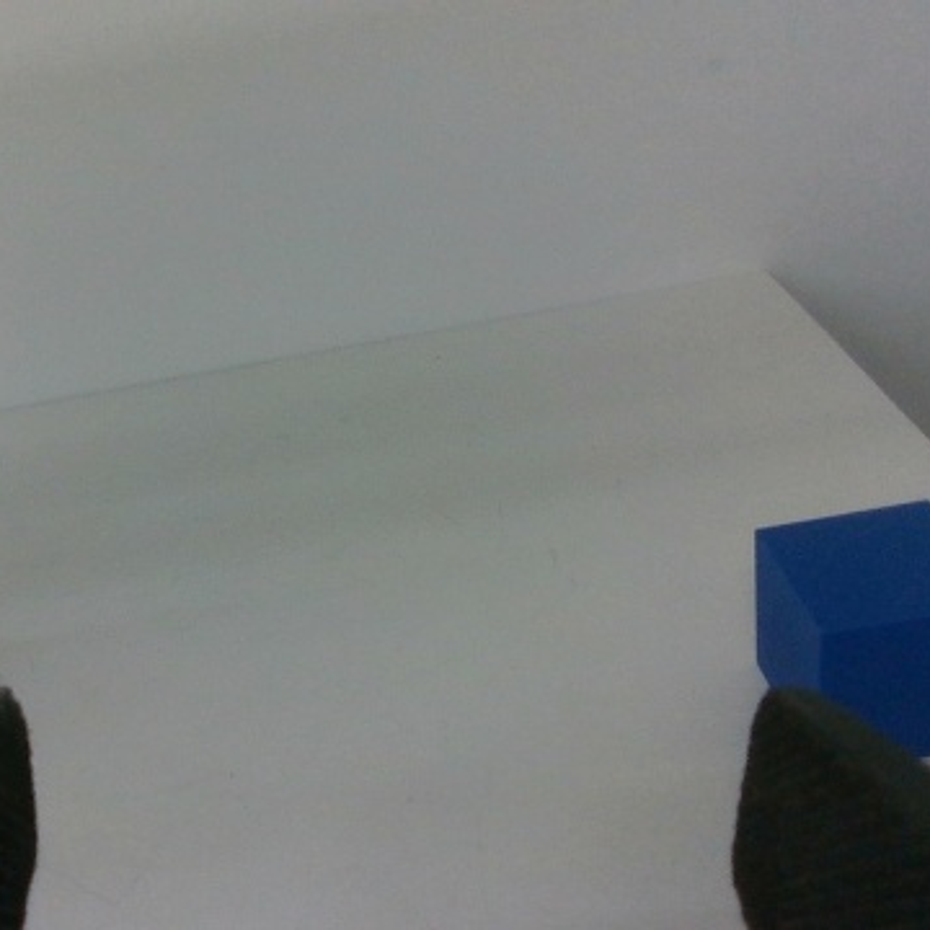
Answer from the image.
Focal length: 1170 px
- fingertips → the blue cube at (887, 605): 22.0 cm
